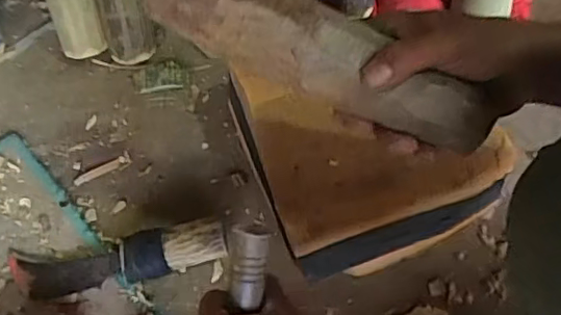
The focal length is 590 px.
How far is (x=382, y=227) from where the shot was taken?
1.904 feet

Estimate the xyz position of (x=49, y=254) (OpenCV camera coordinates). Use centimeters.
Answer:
(-25.4, 10.7, 63.0)

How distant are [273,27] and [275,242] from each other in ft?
1.05

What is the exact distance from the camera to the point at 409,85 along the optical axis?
0.40 m

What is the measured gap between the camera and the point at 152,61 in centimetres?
75.8

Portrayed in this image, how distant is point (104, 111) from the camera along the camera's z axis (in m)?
0.74

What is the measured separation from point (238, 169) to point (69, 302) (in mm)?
238

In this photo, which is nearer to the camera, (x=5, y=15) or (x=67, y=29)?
(x=67, y=29)

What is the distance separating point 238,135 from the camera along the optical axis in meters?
0.72

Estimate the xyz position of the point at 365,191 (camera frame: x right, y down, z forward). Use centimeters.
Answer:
(7.7, 3.1, 56.9)

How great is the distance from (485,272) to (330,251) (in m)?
0.17

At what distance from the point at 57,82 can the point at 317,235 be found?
1.408 ft

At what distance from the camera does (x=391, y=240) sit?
1.994ft

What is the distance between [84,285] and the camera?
0.60 meters

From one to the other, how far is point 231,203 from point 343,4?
0.31 m

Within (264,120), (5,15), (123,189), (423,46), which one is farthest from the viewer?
(5,15)

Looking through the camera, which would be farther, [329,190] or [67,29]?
[67,29]

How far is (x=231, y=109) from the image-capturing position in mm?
726

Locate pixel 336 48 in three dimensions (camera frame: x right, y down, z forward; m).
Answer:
(0.036, -0.073, 0.393)

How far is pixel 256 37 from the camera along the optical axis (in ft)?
1.31

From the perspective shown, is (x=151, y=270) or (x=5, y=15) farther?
(x=5, y=15)

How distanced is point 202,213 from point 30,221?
0.649 feet

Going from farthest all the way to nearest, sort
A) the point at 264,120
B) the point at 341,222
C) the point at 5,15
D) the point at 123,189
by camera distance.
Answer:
the point at 5,15
the point at 123,189
the point at 264,120
the point at 341,222
